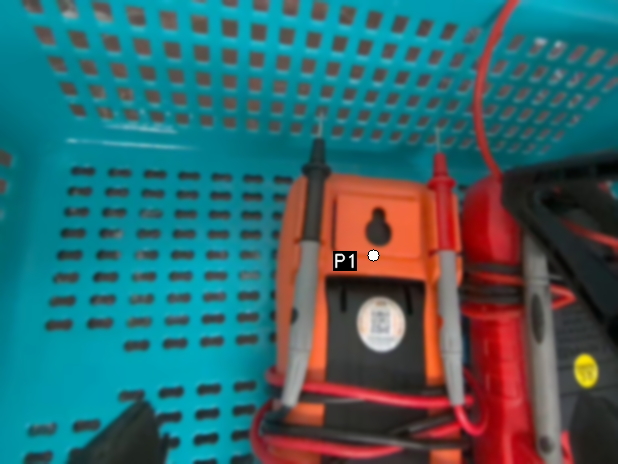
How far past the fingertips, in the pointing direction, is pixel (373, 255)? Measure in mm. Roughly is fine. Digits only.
89
